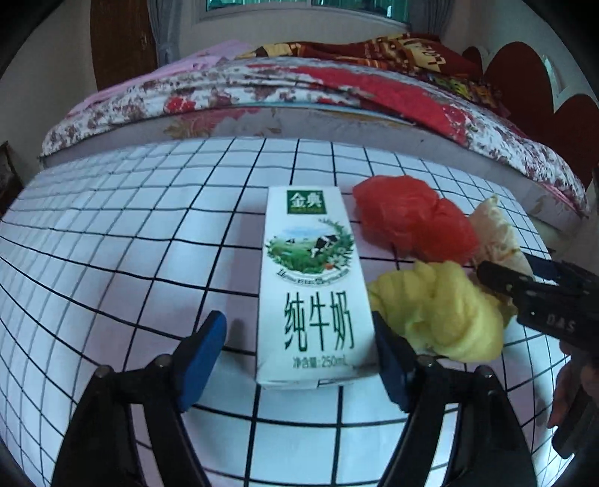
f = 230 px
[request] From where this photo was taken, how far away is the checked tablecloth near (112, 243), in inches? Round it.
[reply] It's 7 inches away.
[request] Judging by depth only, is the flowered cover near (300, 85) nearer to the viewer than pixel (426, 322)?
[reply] Nope
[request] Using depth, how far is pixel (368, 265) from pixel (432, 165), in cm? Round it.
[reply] They're about 23 centimeters apart.
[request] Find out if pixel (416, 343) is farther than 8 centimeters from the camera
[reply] Yep
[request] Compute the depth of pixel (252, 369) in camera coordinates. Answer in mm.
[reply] 115 millimeters or so.
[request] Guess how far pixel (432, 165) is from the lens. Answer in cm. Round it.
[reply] I'd estimate 27 centimeters.
